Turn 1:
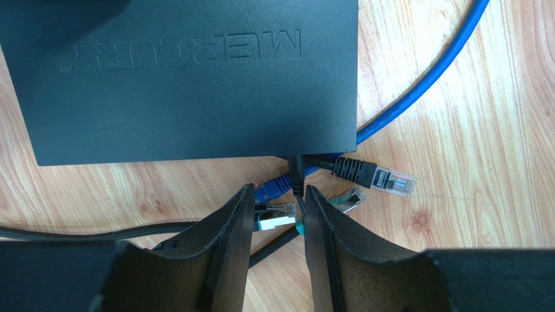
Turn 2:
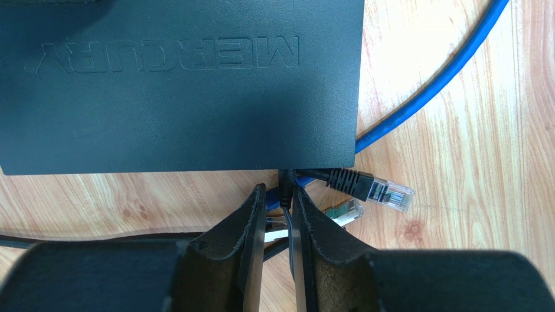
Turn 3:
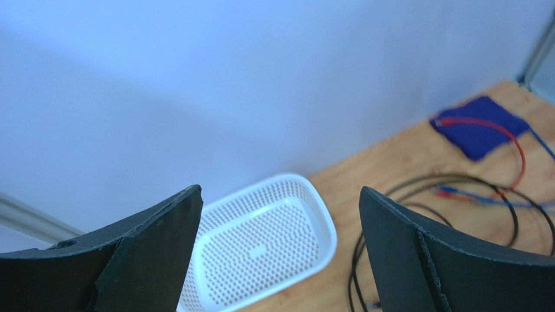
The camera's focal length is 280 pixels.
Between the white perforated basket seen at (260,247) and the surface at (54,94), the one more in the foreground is the surface at (54,94).
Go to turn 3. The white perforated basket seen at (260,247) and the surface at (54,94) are 45.8 cm apart.
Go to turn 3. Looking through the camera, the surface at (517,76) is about 78.6 cm away.
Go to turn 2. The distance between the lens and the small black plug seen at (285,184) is 14.1 cm.
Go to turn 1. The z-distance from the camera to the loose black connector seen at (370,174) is 14.7 cm.
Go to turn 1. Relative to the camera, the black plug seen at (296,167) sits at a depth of 14.5 cm.
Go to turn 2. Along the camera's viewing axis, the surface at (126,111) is 11.7 cm out.
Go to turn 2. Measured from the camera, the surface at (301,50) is 10.6 cm away.
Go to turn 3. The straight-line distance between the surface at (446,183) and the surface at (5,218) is 87.9 cm.
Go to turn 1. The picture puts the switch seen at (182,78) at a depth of 12.5 cm.
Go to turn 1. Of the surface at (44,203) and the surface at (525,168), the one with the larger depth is the surface at (44,203).
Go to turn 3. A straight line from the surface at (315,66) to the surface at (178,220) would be 45.0 cm long.
